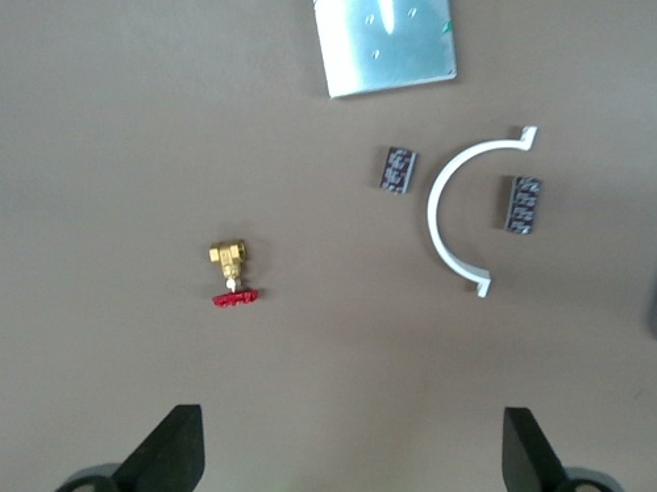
> how far should the hand go to the side and up or down to be in front of the shiny square metal plate @ (387, 29)
Give it in inches. Round it.
Right by 0 inches; up by 10 inches.
> Project the fingertip-to-shiny square metal plate @ (387, 29) vector onto the approach axis: how long is it, in inches? Round it.
14 inches.
> What advance is still needed to bring the fingertips level with the white curved bracket @ (466, 270), in inches? Round it.
17 inches.
> The white curved bracket @ (466, 270) - right of the hand or not?
Yep.
